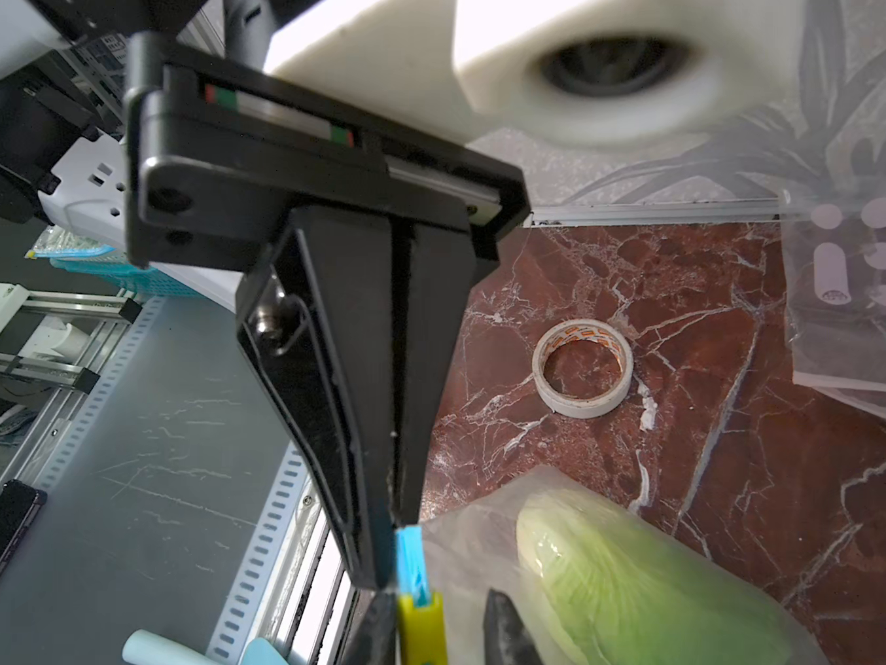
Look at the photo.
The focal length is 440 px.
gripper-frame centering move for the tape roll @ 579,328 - 14.4 cm to the right, 8.8 cm down
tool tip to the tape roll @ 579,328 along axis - 35.9 cm
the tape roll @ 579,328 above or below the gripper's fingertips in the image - above
